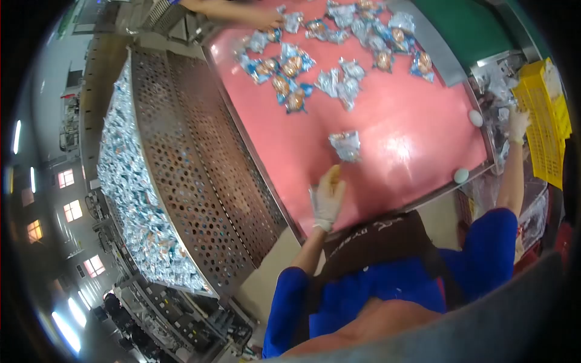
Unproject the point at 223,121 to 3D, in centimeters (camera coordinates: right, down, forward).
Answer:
(-25.9, -21.7, 61.9)

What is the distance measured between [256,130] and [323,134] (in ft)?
0.800

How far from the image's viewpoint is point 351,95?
50.4 centimetres

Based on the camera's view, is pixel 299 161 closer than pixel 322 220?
No

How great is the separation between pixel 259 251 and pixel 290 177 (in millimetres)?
282

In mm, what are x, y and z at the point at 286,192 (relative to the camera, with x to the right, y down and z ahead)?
(-33, 43, 692)

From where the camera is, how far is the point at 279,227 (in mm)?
677

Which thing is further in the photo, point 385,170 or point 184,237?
point 385,170

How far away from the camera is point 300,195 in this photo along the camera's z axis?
0.680 m

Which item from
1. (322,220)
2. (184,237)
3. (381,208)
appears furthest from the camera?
(381,208)

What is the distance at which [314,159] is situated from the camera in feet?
2.057

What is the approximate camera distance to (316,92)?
543mm

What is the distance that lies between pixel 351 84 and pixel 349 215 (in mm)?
437

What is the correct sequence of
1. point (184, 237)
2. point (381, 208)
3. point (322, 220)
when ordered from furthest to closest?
point (381, 208), point (322, 220), point (184, 237)

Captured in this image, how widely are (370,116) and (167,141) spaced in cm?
58.8

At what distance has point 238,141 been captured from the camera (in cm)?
66.3

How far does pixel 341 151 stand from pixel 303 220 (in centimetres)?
29.8

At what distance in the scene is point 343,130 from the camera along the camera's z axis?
0.566 m

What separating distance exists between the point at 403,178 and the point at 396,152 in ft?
0.287

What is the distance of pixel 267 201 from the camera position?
682 mm

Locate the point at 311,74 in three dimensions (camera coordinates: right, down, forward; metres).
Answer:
(0.060, -0.392, 0.605)

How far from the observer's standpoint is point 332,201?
456mm
